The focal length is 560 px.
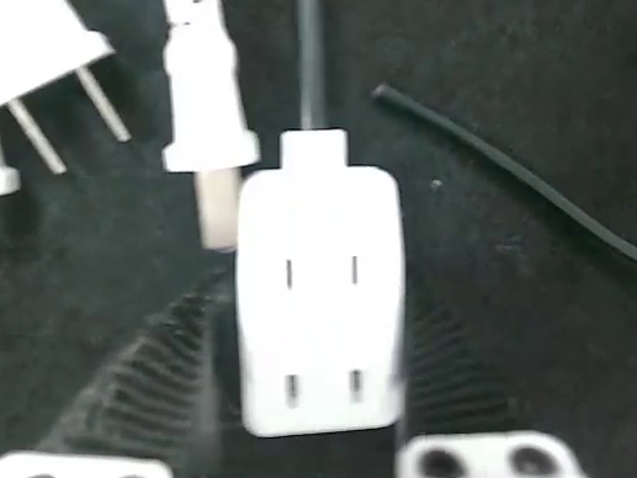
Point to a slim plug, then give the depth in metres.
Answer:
(200, 69), 0.092 metres

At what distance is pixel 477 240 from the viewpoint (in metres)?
0.122

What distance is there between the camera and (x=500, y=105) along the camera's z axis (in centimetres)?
11.6

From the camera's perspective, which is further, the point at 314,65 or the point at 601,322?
the point at 601,322

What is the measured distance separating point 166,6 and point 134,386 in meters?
0.068

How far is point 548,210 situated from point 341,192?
53 mm

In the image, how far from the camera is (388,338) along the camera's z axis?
10.1cm

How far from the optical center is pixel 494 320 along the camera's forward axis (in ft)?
0.415

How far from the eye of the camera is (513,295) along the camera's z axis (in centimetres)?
12.6

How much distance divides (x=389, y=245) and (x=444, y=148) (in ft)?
0.099

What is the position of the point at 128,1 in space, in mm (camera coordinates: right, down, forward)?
(-35, -43, 101)

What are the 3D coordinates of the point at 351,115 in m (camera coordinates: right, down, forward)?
(0.007, -0.025, 0.112)

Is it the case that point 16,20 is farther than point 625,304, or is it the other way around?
point 625,304

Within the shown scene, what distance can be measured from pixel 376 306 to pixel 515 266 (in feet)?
0.137

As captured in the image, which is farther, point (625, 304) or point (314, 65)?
point (625, 304)

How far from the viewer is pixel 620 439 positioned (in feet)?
0.453

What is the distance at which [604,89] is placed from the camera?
0.118m

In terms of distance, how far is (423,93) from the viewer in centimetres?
11.3
